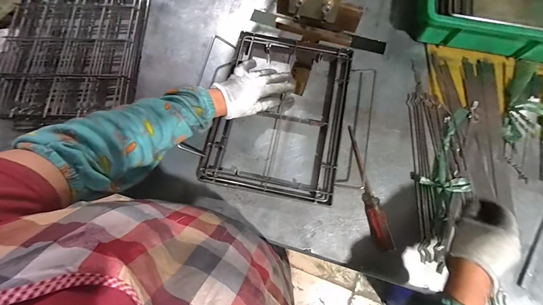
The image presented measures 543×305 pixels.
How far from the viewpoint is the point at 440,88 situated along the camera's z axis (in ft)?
1.662

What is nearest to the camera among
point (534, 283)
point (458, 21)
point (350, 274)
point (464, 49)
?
point (534, 283)

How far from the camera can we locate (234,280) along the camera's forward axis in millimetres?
227

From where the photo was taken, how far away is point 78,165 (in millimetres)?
284

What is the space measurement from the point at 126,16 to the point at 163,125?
332 millimetres

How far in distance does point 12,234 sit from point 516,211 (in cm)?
68.4

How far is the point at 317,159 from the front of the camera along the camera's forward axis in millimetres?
474

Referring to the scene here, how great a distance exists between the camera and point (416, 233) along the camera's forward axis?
1.407ft

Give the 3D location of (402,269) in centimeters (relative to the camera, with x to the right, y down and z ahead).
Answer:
(21.9, 19.6, 41.8)

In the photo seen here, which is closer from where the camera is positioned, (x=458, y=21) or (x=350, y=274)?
(x=458, y=21)

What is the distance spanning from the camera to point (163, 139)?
1.218 feet

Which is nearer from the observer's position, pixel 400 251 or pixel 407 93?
pixel 400 251

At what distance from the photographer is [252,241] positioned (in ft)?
1.109

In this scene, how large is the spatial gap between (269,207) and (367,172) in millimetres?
195

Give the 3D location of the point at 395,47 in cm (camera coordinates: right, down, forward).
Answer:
(27.0, -22.9, 54.2)

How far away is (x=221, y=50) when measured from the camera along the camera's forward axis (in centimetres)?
53.8

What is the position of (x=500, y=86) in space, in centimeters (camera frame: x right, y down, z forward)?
(46.1, -13.3, 50.2)

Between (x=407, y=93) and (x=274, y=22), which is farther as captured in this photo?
(x=274, y=22)

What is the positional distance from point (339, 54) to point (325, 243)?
376mm

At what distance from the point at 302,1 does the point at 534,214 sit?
55.7cm

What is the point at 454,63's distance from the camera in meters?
0.525

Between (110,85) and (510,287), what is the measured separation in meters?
0.796

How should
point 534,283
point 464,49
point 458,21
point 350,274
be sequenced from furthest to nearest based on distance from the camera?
point 350,274 > point 464,49 > point 458,21 > point 534,283
